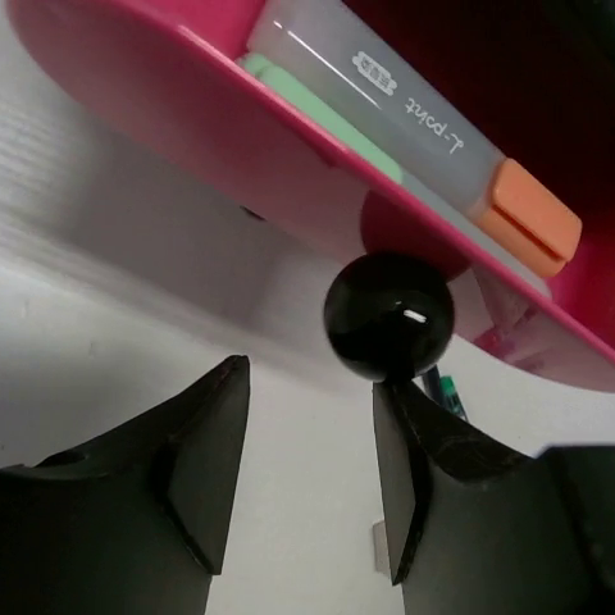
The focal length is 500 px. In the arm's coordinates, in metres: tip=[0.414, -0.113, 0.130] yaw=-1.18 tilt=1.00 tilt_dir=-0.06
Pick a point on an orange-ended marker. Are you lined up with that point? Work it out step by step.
Orange-ended marker: pixel (378, 105)
Spot straight below the gripper: (182, 341)
Error right in the picture ≈ -0.003 m
Error up in the picture ≈ 0.065 m
Picture right, in the arm's axes = (cos(yaw), sin(yaw)) = (cos(-1.18), sin(-1.18)) = (0.381, -0.925)
Picture up, in the arm's axes = (-sin(yaw), cos(yaw)) = (0.925, 0.381)
Move = error right × picture right + error up × picture up = -0.003 × (0.381, -0.925) + 0.065 × (0.925, 0.381) = (0.059, 0.028) m
Target = tip + move = (0.414, -0.113) + (0.059, 0.028) = (0.473, -0.085) m
Distance to move = √(0.059² + 0.028²) = 0.065 m
Lined up (within 0.02 m)? 0.065 ≥ 0.02, so no
